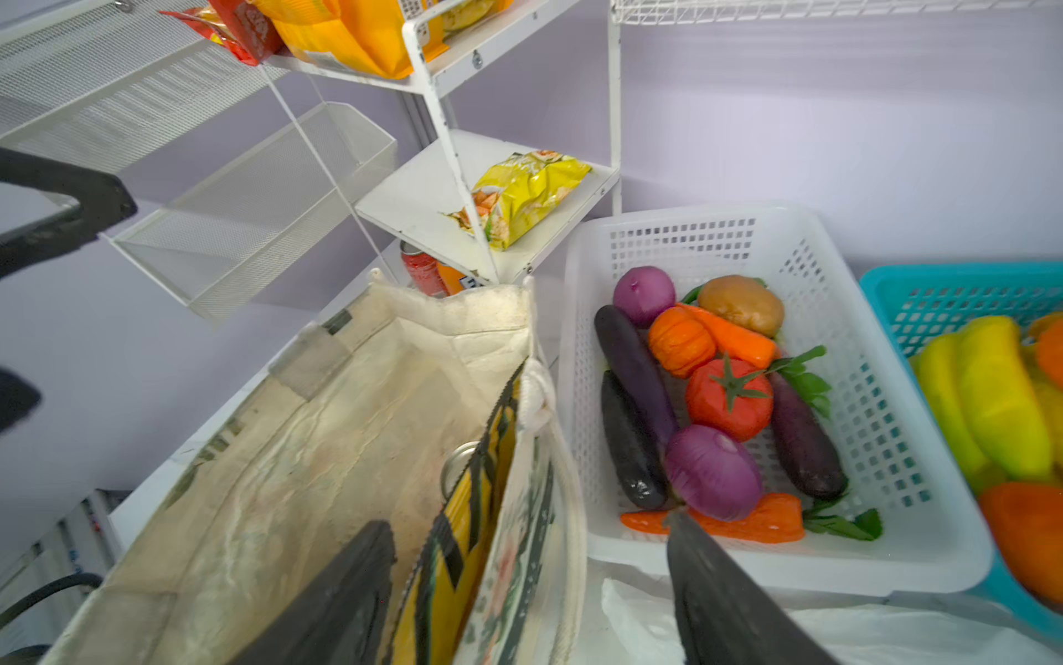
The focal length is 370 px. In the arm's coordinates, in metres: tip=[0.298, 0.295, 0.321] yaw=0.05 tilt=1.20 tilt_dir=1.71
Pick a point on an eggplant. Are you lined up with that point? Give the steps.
Eggplant: at (633, 451)
Where the gripper would land, going straight down: (600, 627)
Error right in the image ≈ 0.050 m
Error up in the image ≈ 0.120 m
Image right, in the arm's axes = (cos(yaw), sin(yaw)) = (cos(0.05), sin(0.05)) = (0.999, 0.050)
Image up, in the arm's axes = (-sin(yaw), cos(yaw)) = (-0.050, 0.999)
Move = error right · image right + error up · image up = 0.050 · (0.999, 0.050) + 0.120 · (-0.050, 0.999) = (0.044, 0.122) m
Goal = tip + move = (0.298, 0.295) + (0.044, 0.122) = (0.342, 0.417) m
Length of the move = √(0.044² + 0.122²) = 0.130 m
Lined up (within 0.02 m)? 0.130 ≥ 0.02, so no
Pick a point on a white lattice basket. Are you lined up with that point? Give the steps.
White lattice basket: at (932, 552)
Where the gripper would land, going straight down: (600, 627)
Error right in the image ≈ 0.213 m
Error up in the image ≈ 0.024 m
Image right, in the arm's axes = (cos(yaw), sin(yaw)) = (cos(0.05), sin(0.05)) = (0.999, 0.050)
Image up, in the arm's axes = (-sin(yaw), cos(yaw)) = (-0.050, 0.999)
Move = error right · image right + error up · image up = 0.213 · (0.999, 0.050) + 0.024 · (-0.050, 0.999) = (0.212, 0.035) m
Goal = tip + move = (0.298, 0.295) + (0.212, 0.035) = (0.510, 0.330) m
Length of the move = √(0.212² + 0.035²) = 0.215 m
Lined up (within 0.02 m)? 0.215 ≥ 0.02, so no
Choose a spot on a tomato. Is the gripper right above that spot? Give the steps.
Tomato: at (728, 391)
Where the gripper would land, going straight down: (600, 627)
Error right in the image ≈ 0.143 m
Error up in the image ≈ 0.154 m
Image right, in the arm's axes = (cos(yaw), sin(yaw)) = (cos(0.05), sin(0.05)) = (0.999, 0.050)
Image up, in the arm's axes = (-sin(yaw), cos(yaw)) = (-0.050, 0.999)
Move = error right · image right + error up · image up = 0.143 · (0.999, 0.050) + 0.154 · (-0.050, 0.999) = (0.135, 0.161) m
Goal = tip + move = (0.298, 0.295) + (0.135, 0.161) = (0.433, 0.456) m
Length of the move = √(0.135² + 0.161²) = 0.210 m
Lined up (within 0.02 m)? 0.210 ≥ 0.02, so no
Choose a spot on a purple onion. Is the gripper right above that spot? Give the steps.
Purple onion: at (714, 474)
Where the gripper would land, going straight down: (600, 627)
Error right in the image ≈ 0.104 m
Error up in the image ≈ 0.081 m
Image right, in the arm's axes = (cos(yaw), sin(yaw)) = (cos(0.05), sin(0.05)) = (0.999, 0.050)
Image up, in the arm's axes = (-sin(yaw), cos(yaw)) = (-0.050, 0.999)
Move = error right · image right + error up · image up = 0.104 · (0.999, 0.050) + 0.081 · (-0.050, 0.999) = (0.100, 0.086) m
Goal = tip + move = (0.298, 0.295) + (0.100, 0.086) = (0.398, 0.381) m
Length of the move = √(0.100² + 0.086²) = 0.132 m
Lined up (within 0.02 m)? 0.132 ≥ 0.02, so no
